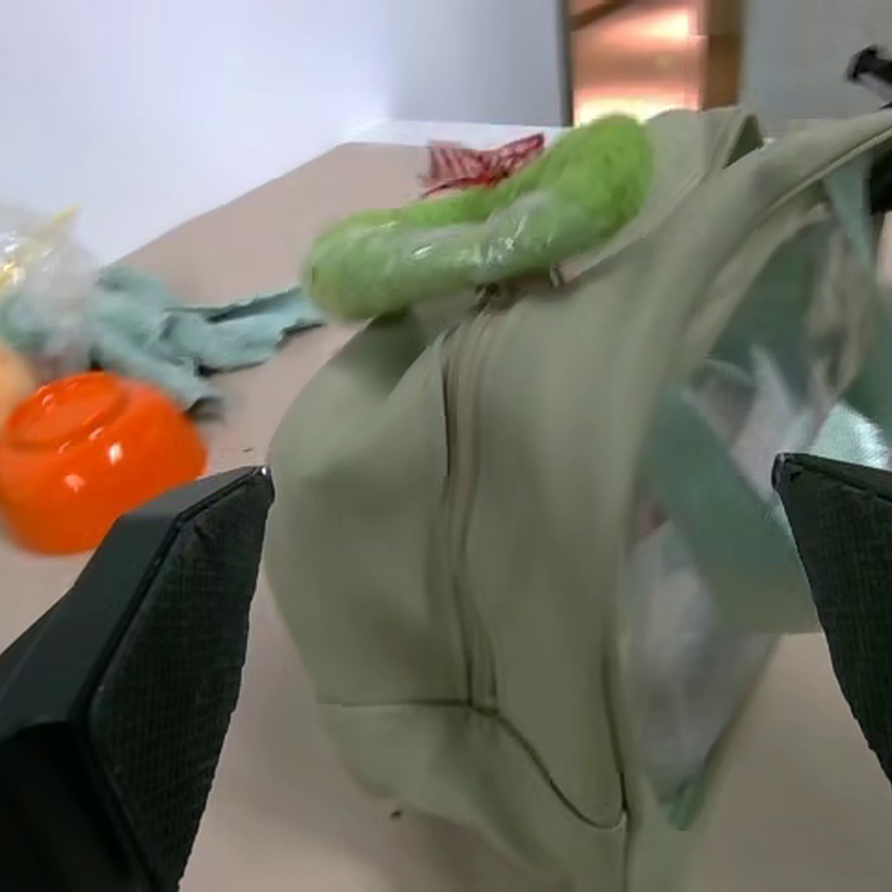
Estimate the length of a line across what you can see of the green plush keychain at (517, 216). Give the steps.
Actual span ≈ 8.1 cm
Edges: (313, 297), (650, 165)
Apparent span = √((650 − 313)² + (297 − 165)²) = 362 px
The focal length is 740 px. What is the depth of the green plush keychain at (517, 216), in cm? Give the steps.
Depth = focal length × actual span / apparent span = 740 × 8.1 / 362 = 16.6 cm
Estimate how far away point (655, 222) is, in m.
0.164
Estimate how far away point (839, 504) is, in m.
0.089
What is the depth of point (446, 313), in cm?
16.7
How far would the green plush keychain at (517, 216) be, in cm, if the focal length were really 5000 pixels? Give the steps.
Depth = focal length × actual span / apparent span = 5000 × 8.1 / 362 = 111.9 cm
